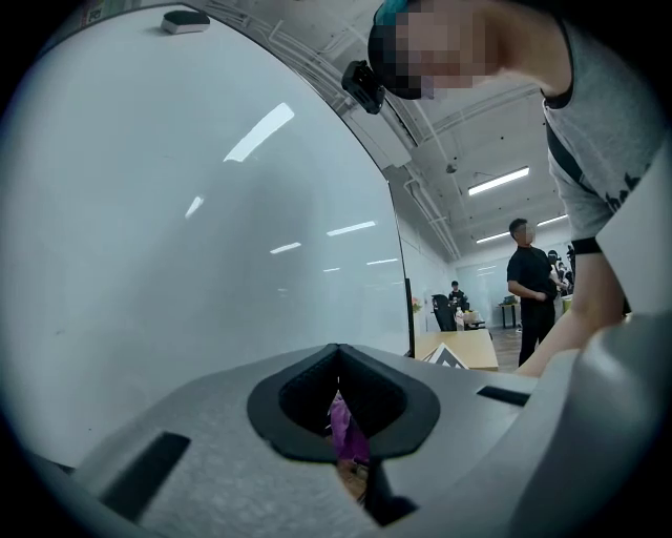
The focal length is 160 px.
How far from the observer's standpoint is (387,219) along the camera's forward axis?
0.646 metres

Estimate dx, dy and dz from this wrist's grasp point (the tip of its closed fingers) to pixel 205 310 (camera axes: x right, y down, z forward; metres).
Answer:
(-0.132, -0.010, 0.018)

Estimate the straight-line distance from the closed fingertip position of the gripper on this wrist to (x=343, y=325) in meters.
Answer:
0.190

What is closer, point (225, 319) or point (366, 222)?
point (225, 319)

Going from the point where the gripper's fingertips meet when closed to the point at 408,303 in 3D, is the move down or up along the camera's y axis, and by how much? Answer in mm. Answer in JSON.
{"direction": "down", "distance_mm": 108}

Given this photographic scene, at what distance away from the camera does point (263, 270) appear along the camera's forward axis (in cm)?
18.7

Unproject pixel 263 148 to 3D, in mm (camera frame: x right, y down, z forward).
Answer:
(-110, -185, 206)

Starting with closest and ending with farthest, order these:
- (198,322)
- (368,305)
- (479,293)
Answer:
(198,322)
(368,305)
(479,293)

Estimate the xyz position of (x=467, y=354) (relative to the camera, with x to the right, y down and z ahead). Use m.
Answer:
(0.715, 0.471, 0.626)

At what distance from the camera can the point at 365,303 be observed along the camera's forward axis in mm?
369

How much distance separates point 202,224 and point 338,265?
232 mm

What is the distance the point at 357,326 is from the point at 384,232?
15.07 inches

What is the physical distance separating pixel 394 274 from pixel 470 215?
5.048 m

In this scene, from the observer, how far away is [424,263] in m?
3.011

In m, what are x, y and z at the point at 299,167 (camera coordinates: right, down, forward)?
(-0.061, -0.184, 0.268)

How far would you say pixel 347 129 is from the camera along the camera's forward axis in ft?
1.698

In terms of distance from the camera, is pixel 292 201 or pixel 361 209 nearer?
pixel 292 201

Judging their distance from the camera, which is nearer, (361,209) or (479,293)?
(361,209)

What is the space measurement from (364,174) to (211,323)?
616mm

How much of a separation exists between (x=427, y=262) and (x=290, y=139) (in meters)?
3.623

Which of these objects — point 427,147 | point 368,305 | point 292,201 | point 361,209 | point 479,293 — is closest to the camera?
point 292,201

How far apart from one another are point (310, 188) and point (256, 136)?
130mm

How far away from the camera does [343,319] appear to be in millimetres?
293

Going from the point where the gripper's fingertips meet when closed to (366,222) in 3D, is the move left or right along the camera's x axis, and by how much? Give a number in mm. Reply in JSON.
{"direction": "right", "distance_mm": 94}

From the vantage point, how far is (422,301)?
8.220 ft

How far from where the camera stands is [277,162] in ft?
0.744

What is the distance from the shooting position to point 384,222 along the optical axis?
0.598 meters
